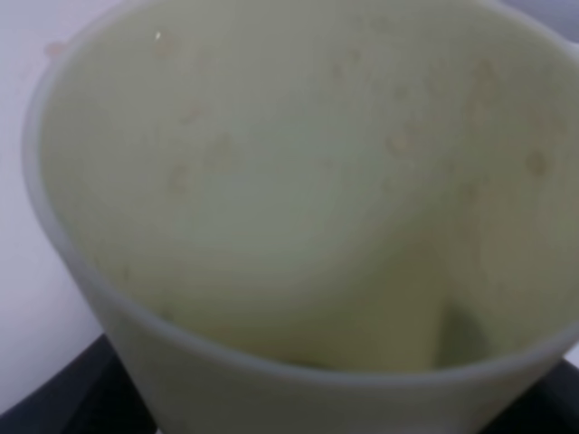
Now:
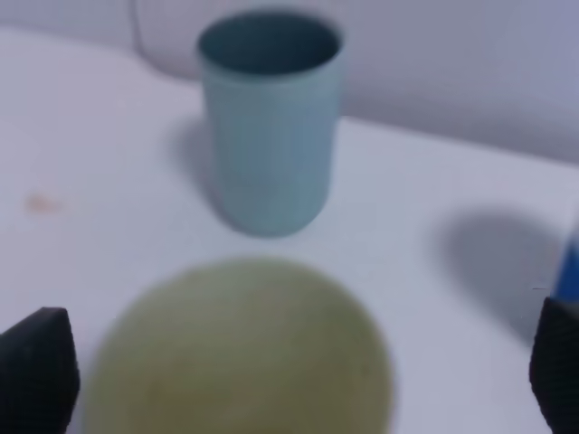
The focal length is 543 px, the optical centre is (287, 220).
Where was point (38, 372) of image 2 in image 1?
on the gripper
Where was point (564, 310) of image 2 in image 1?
on the gripper
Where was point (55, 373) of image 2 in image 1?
on the gripper
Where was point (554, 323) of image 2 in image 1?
on the gripper
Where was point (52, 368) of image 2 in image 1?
on the gripper
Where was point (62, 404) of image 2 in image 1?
on the gripper
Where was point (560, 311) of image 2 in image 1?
on the gripper
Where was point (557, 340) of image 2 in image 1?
on the gripper
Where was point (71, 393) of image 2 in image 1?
on the gripper
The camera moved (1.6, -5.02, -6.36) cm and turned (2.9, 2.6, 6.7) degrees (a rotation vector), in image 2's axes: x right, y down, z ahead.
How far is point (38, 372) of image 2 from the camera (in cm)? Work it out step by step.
Match in image 1: it moves with the camera, so can't triangulate
Depth: about 10.2 cm
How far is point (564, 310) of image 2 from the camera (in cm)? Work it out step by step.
Match in image 1: it moves with the camera, so can't triangulate
Depth: about 11.3 cm
